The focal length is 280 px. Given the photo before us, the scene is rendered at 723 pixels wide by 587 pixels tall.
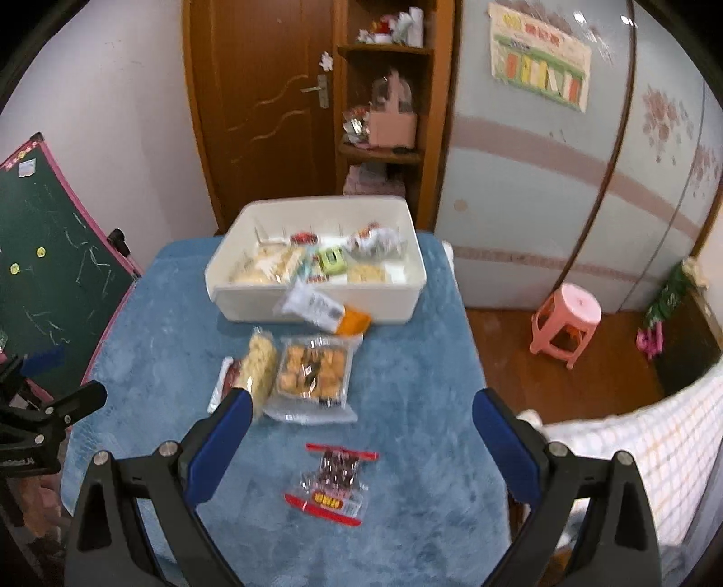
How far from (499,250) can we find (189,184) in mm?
1696

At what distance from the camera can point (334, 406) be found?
285mm

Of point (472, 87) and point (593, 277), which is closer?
point (472, 87)

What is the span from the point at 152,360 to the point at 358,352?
13.40 inches

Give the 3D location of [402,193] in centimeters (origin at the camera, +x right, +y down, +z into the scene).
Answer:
(18.5, -53.5, 116.8)

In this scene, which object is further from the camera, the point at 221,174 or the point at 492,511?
the point at 221,174

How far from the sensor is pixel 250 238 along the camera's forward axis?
512 mm

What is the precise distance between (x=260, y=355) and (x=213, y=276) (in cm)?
16.5

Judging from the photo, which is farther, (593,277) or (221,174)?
(221,174)

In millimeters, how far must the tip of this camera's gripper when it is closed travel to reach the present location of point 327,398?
177

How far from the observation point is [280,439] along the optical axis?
293mm

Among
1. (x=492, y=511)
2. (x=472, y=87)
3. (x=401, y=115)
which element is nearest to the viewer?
(x=492, y=511)

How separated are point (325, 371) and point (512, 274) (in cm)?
115.7

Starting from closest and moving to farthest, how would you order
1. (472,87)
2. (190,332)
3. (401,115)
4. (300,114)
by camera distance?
1. (190,332)
2. (472,87)
3. (401,115)
4. (300,114)

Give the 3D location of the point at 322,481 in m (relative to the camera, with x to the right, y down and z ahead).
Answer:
(-0.042, 0.178, 0.248)

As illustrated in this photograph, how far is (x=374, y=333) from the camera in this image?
15.69 inches

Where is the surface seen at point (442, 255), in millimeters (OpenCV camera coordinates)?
(159, -111, 524)

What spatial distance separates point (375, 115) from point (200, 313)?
88.3 cm

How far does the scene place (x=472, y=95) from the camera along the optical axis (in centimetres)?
61.0

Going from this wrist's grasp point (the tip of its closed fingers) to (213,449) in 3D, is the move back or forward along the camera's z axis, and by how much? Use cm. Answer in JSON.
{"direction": "back", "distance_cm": 5.6}

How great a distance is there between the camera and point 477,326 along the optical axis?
1.28 metres

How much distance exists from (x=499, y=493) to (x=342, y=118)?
157.1 cm

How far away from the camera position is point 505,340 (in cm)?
122.6

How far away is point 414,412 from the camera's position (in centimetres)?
31.8

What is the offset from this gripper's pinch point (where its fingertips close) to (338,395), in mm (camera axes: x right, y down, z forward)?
(-27, 57, 167)

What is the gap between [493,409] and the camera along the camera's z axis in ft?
0.30

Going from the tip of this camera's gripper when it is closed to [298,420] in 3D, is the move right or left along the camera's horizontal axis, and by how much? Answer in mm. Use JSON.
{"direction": "left", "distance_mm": 72}
